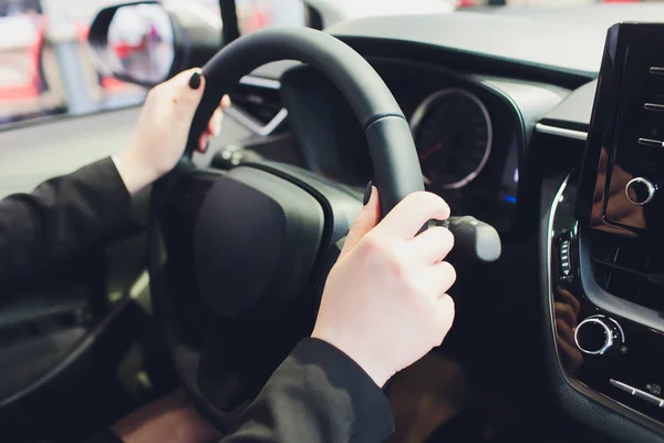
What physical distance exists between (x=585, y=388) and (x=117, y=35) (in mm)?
1027

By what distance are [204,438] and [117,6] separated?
2.43 feet

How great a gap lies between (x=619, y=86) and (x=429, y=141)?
0.41 metres

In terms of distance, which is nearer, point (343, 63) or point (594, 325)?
point (343, 63)

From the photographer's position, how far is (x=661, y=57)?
0.49 meters

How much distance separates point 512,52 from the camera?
30.4 inches

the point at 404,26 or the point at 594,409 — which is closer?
the point at 594,409

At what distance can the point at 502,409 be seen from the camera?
36.9 inches

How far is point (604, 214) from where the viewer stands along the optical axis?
22.6 inches

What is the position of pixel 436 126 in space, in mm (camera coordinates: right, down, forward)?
(166, -150, 908)

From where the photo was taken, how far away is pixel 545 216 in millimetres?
650

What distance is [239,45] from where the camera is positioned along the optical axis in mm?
588

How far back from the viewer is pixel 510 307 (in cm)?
83

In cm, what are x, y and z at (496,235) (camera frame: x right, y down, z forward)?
(12, 1, 43)

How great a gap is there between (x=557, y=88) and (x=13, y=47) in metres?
4.26

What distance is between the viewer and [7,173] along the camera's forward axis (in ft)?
3.08

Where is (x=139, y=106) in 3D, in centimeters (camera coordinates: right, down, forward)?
(-42, -25, 124)

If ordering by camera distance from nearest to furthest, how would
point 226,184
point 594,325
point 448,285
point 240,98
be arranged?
point 448,285 < point 594,325 < point 226,184 < point 240,98

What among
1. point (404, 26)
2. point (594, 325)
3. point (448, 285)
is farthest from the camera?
point (404, 26)

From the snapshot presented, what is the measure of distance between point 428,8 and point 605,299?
35.5 inches

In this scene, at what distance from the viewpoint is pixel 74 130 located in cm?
111

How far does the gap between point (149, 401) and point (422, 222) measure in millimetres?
731
